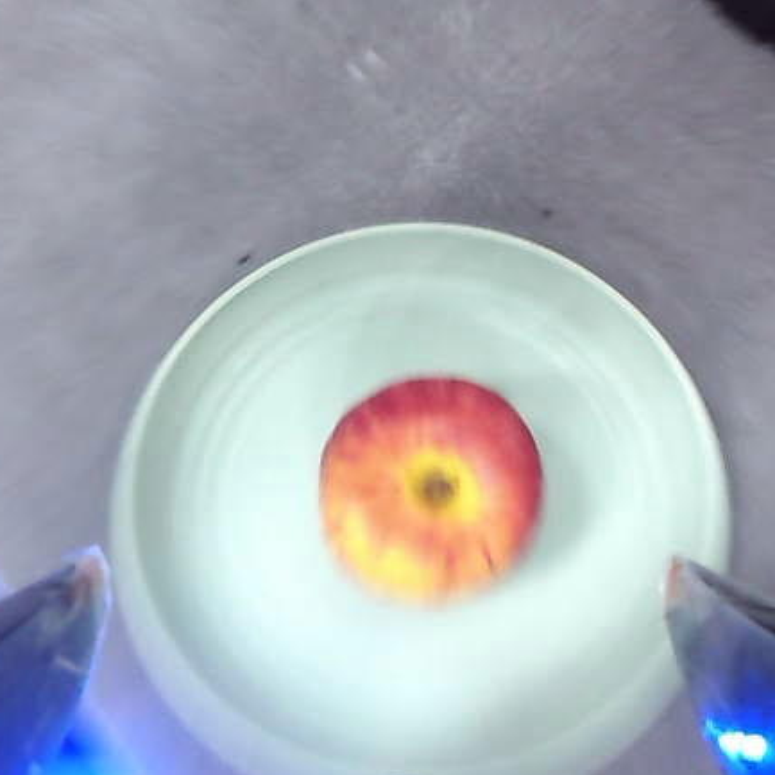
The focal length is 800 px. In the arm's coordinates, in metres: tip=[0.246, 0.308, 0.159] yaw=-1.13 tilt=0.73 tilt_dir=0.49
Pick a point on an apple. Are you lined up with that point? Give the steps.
Apple: at (430, 466)
Spot straight below the gripper: (403, 652)
Offset right in the image ≈ 0.008 m
Offset up in the image ≈ 0.044 m
Image right, in the arm's axes = (cos(yaw), sin(yaw)) = (cos(-1.13), sin(-1.13)) = (0.427, -0.904)
Image up, in the arm's axes = (-sin(yaw), cos(yaw)) = (0.904, 0.427)
Move = offset right × image right + offset up × image up = 0.008 × (0.427, -0.904) + 0.044 × (0.904, 0.427) = (0.043, 0.012) m
New position = tip + move = (0.246, 0.308) + (0.043, 0.012) = (0.289, 0.320) m
Length of the move = √(0.043² + 0.012²) = 0.045 m
Lined up (within 0.02 m)? 0.045 ≥ 0.02, so no
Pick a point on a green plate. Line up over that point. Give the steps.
Green plate: at (333, 693)
Spot straight below the gripper: (403, 652)
Offset right in the image ≈ -0.023 m
Offset up in the image ≈ -0.013 m
Image right, in the arm's axes = (cos(yaw), sin(yaw)) = (cos(-1.13), sin(-1.13)) = (0.427, -0.904)
Image up, in the arm's axes = (-sin(yaw), cos(yaw)) = (0.904, 0.427)
Move = offset right × image right + offset up × image up = -0.023 × (0.427, -0.904) + (-0.013) × (0.904, 0.427) = (-0.022, 0.015) m
New position = tip + move = (0.246, 0.308) + (-0.022, 0.015) = (0.224, 0.323) m
Length of the move = √((-0.022)² + 0.015²) = 0.027 m
Lined up already (within 0.02 m)? 0.027 ≥ 0.02, so no
